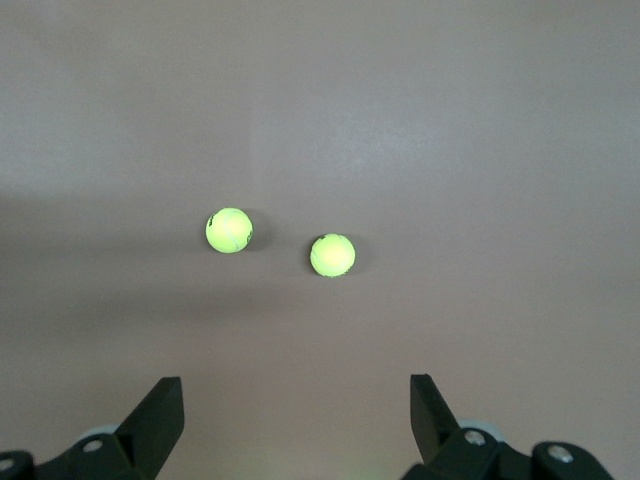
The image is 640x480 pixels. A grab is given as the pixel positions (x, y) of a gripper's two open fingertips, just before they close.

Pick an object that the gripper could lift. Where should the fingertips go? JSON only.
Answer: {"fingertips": [[305, 264], [358, 244]]}

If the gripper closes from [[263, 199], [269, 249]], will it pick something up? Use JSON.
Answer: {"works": false, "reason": "misses"}

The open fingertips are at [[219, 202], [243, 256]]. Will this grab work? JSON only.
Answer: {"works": true}

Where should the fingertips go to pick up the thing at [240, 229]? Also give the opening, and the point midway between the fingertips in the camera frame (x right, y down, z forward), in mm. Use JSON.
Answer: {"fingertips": [[214, 206], [247, 253]], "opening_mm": 84, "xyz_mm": [-136, -17, 577]}

